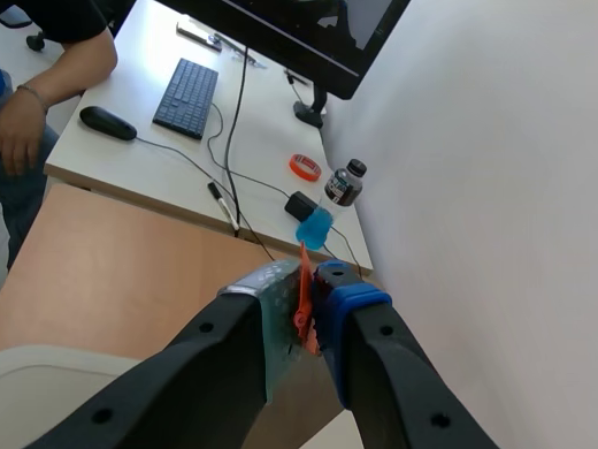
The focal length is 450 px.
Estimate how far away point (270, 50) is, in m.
1.177
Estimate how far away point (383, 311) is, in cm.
10.0
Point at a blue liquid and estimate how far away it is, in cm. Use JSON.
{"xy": [314, 229], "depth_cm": 99.0}
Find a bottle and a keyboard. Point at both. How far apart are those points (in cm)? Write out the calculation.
Bottle: pixel (344, 185), depth ~ 90.7 cm
Keyboard: pixel (183, 107), depth ~ 109.1 cm
Offset across the image ~ 45.6 cm
Depth offset = 109.1 - 90.7 = 18.4 cm
Total distance = sqrt(offset across the image**2 + depth offset**2) = sqrt(45.6**2 + 18.4**2) = 49.2 cm
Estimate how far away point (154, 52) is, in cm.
123.4
